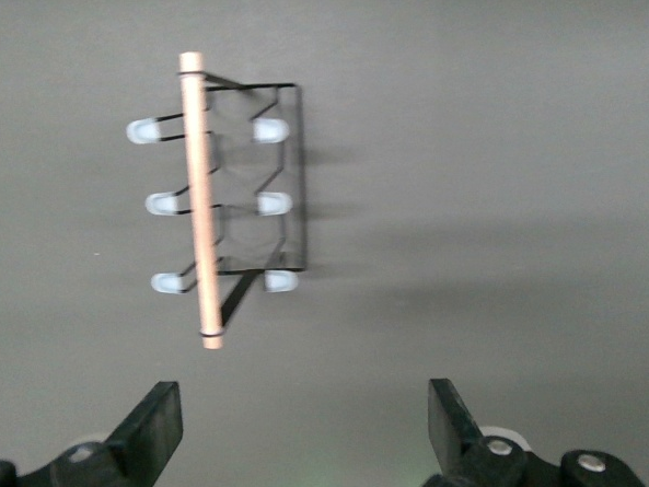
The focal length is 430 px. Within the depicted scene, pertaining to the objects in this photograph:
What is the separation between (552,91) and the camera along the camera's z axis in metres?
0.480

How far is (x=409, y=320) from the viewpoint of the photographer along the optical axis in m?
0.558

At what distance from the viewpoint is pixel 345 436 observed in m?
0.607

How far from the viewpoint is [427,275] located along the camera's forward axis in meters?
0.542

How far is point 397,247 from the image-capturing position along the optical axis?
0.535m

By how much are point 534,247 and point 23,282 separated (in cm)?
67.0

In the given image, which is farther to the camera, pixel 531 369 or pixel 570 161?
pixel 531 369

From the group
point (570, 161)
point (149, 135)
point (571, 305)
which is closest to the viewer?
point (149, 135)

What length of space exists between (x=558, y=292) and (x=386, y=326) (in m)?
0.226

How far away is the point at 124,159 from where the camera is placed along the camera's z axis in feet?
1.717

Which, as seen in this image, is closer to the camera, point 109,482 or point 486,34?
point 109,482

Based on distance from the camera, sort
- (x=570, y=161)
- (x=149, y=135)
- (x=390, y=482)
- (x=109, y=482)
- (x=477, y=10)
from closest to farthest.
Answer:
1. (x=109, y=482)
2. (x=149, y=135)
3. (x=477, y=10)
4. (x=570, y=161)
5. (x=390, y=482)

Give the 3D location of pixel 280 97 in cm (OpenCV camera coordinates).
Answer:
(-5.1, -17.0, 49.7)

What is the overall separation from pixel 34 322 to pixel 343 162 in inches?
18.64

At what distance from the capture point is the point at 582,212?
1.682ft

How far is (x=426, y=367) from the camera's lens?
1.885 ft

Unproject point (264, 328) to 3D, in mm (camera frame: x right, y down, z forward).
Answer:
(-81, 115, 571)

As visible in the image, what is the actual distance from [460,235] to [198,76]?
0.352m

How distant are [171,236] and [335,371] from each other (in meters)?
0.283

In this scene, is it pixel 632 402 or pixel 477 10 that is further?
pixel 632 402

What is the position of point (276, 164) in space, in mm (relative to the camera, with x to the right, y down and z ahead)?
(-58, -95, 517)

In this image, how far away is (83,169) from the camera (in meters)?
0.528

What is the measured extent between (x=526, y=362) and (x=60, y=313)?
0.638 meters
